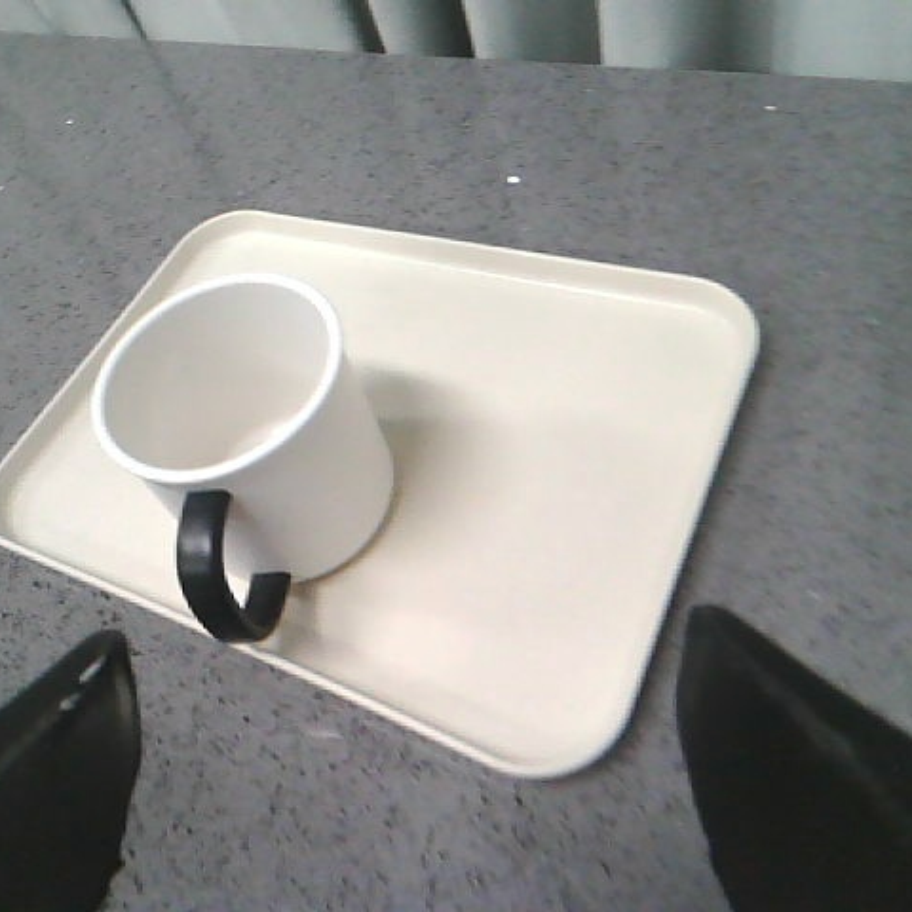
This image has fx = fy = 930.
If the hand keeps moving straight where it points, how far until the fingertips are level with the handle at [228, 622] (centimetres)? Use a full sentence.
Depth-wise, along the approach, the handle at [228, 622] lies in front of the fingers by 17.2 centimeters.
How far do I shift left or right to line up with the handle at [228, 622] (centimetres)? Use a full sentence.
The lateral move that lines the hand up with the handle at [228, 622] is 5.9 centimeters left.
